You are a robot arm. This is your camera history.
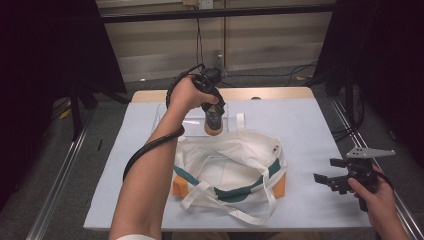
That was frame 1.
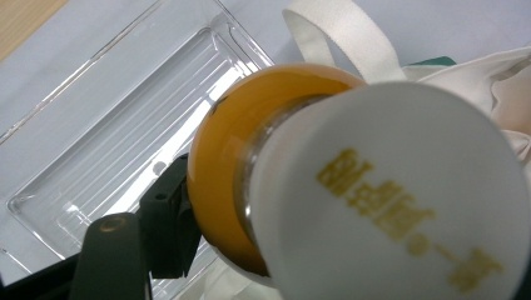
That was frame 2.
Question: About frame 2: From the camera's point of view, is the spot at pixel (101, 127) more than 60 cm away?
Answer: no

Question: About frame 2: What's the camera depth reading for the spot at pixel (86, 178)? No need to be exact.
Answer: 26 cm

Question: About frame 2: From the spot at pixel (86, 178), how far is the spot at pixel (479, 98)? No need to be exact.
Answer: 36 cm

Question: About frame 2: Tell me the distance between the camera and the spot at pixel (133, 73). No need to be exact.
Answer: 25 cm

